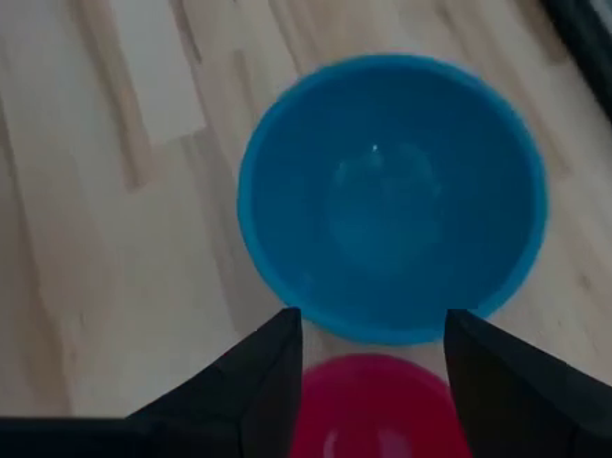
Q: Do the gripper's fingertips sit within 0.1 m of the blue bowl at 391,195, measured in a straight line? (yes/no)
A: No
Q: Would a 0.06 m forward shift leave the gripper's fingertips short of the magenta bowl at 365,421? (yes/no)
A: Yes
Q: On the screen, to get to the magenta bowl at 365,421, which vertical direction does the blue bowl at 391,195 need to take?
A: Down
